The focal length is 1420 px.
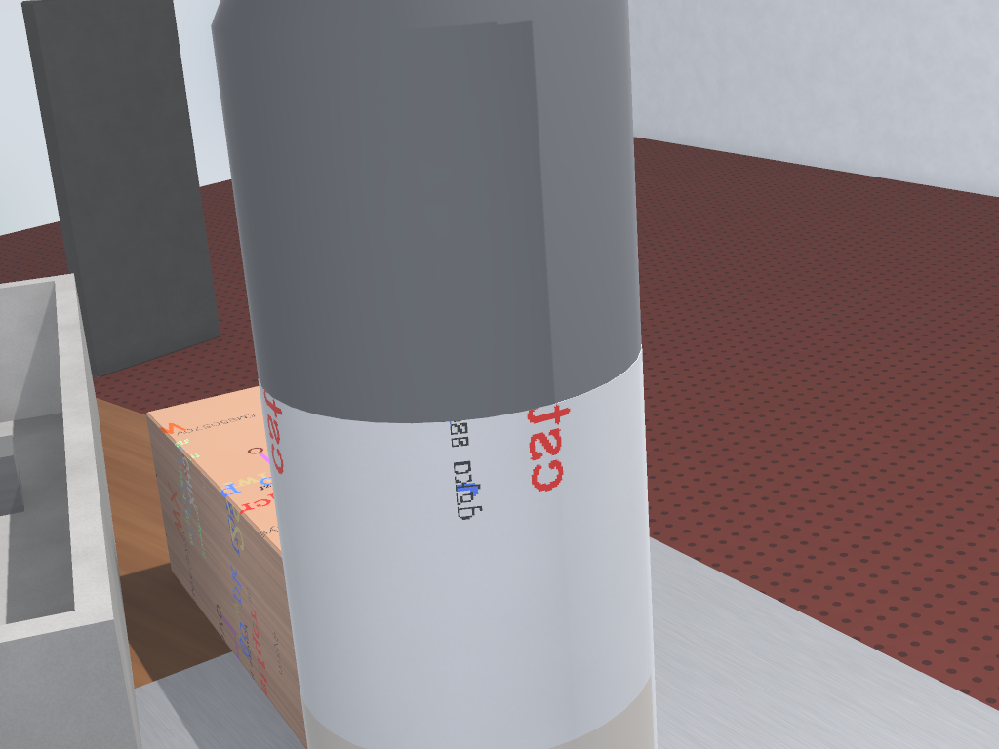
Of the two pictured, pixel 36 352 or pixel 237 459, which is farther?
pixel 36 352

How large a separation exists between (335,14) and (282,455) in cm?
9.8

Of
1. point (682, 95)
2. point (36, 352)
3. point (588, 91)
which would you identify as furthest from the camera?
point (682, 95)

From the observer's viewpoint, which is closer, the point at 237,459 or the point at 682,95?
the point at 237,459

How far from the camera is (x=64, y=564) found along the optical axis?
0.583m

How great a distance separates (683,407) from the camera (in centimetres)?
289.2

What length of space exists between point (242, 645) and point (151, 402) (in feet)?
8.983

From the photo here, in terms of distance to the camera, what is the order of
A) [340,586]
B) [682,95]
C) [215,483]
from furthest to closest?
[682,95], [215,483], [340,586]

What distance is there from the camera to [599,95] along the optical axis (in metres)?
0.281

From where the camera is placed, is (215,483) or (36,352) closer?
(215,483)

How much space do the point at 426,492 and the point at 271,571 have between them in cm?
16.3

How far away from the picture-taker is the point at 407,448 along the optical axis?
0.288 m

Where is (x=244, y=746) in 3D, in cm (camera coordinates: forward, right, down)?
(45.5, -8.2, 11.9)

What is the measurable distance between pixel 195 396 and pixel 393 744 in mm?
2922

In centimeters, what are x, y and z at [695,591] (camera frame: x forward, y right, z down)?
(53.0, 7.3, 8.1)

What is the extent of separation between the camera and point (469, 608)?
299 mm

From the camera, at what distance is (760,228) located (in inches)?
166.14

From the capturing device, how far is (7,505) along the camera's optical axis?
633mm

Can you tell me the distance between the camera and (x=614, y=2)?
0.282 metres

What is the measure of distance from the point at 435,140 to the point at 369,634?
109mm

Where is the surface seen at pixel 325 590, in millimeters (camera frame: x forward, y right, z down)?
(311, -38, 47)

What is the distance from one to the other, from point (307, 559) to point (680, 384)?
2.738 metres

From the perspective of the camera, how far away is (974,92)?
4361 millimetres
